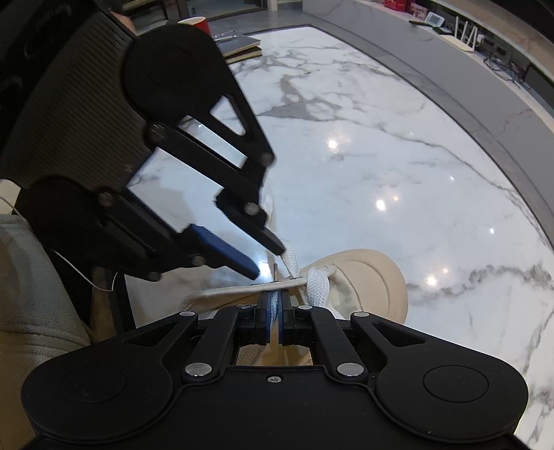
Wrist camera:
Q1. How distant is the surface at (307, 210) from the surface at (90, 151)? No need to be exact.
A1. 234 mm.

Q2. How far into the scene is the surface at (419, 96), counting from the camera? No need to be exact.
A2. 400 mm.

Q3. 200 mm — is the surface at (307, 210) closer than that to the camera? Answer yes or no.
A3. No.

Q4. What is the true 3D distance from the surface at (486, 288) to the surface at (419, 96)? No need to be exact.
A4. 378 mm.

Q5. between the surface at (375, 43) and the surface at (90, 151) which is further from camera
A5. The surface at (375, 43).

